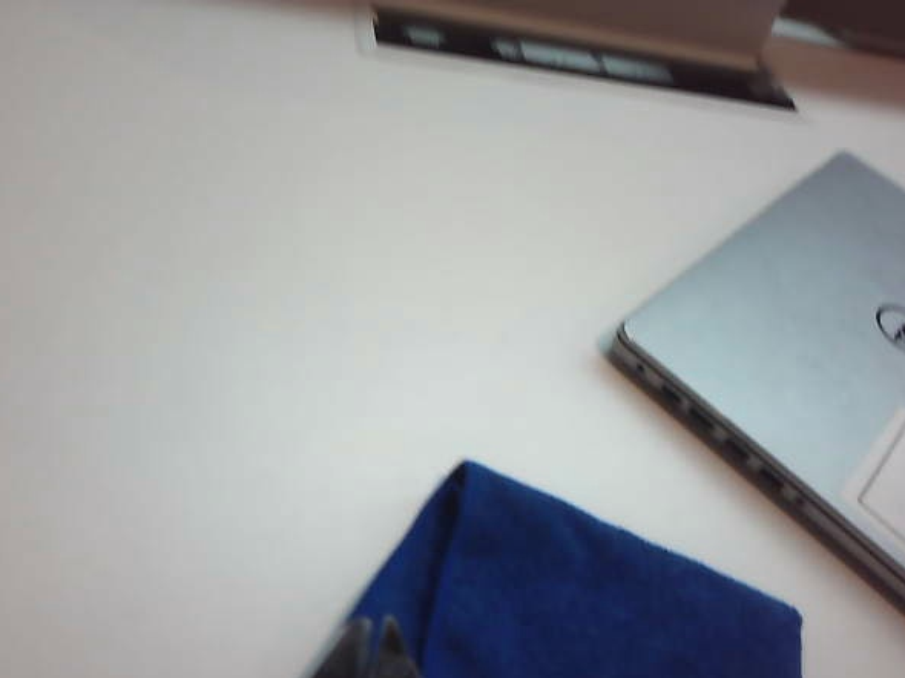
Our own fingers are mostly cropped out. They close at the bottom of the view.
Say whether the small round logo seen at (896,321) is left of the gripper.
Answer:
No
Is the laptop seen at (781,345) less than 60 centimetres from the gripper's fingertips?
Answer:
Yes
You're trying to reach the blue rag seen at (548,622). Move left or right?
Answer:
For the blue rag seen at (548,622), it's right.
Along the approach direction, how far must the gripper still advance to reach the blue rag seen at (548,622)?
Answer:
That'd be 12.3 centimetres.
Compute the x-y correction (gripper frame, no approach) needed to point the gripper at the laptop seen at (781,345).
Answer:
The alignment correction needed for the laptop seen at (781,345) in gripper coordinates is 19.5 centimetres to the right and 9.7 centimetres down.
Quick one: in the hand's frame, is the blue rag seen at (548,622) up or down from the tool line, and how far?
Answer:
For the arm to point straight at the blue rag seen at (548,622), its up/down shift in the gripper frame is 13.5 centimetres down.
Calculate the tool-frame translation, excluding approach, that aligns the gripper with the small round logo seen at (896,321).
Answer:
The gripper should go 28.5 centimetres to the right and 10.2 centimetres down.
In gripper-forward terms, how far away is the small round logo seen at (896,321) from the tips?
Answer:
Around 32.7 centimetres to go.
